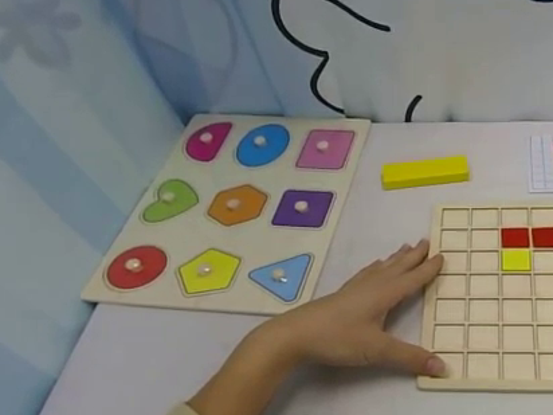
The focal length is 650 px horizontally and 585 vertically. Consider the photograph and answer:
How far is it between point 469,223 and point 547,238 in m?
0.079

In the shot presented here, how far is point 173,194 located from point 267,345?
30.5 centimetres

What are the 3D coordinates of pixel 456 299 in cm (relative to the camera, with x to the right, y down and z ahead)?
(15.9, 9.2, 56.6)

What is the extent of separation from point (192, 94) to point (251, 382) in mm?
461

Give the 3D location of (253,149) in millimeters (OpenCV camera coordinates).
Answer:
(-24, -72, 769)

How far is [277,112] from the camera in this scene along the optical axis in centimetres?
78.6

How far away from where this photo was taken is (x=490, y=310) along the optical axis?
54.8 centimetres

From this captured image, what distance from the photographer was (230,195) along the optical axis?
731mm

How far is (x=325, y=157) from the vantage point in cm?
73.8

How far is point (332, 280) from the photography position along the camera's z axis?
61.9cm

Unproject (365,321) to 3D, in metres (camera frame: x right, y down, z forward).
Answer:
(0.068, 0.099, 0.509)

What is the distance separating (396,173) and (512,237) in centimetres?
15.4

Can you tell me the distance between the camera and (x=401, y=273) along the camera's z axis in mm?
574

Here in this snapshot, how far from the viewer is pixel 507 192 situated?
0.637 metres

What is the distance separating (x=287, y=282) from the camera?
0.626 meters

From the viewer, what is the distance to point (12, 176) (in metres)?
0.618
